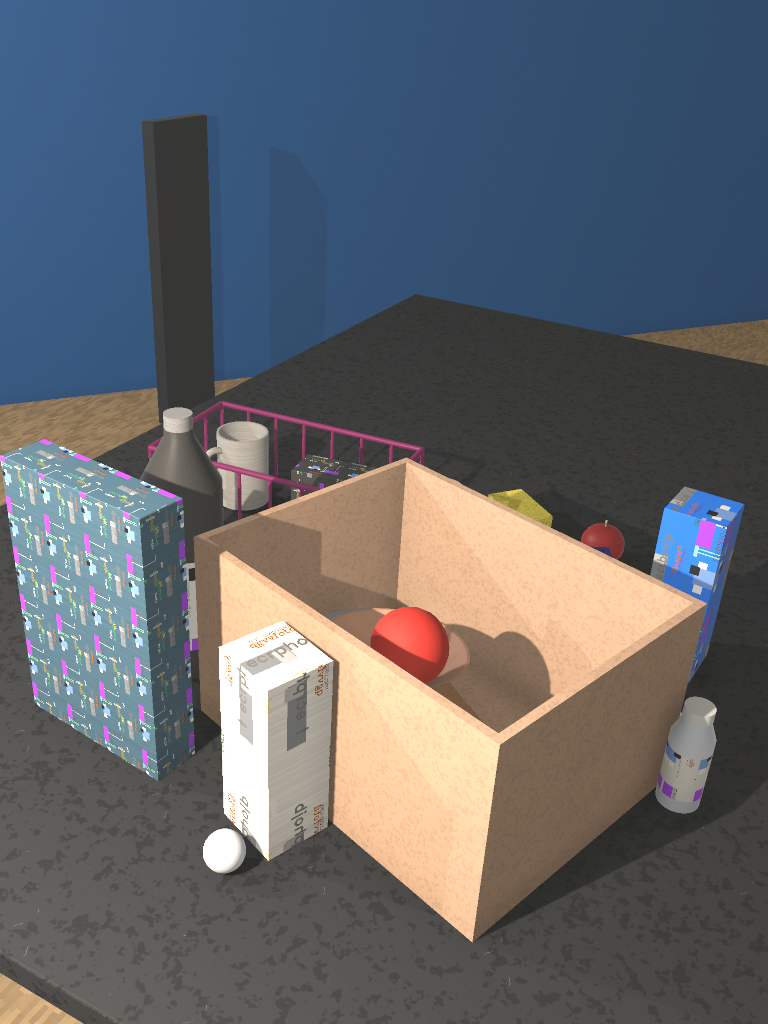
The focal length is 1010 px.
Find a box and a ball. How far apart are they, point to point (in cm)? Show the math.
Box: pixel (275, 737), depth ≈ 86.6 cm
Ball: pixel (224, 851), depth ≈ 89.5 cm
Offset in the image plane ≈ 11.8 cm
Depth offset = 89.5 - 86.6 = 2.9 cm
Straight-line distance = √(offset in the image plane² + depth offset²) = √(11.8² + 2.9²) = 12.2 cm
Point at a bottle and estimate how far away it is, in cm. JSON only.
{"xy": [687, 757], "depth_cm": 97.9}
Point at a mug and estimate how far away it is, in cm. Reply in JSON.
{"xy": [245, 459], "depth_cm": 147.6}
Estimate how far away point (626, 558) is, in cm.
145.0
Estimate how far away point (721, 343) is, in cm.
453.9
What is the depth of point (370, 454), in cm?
171.2
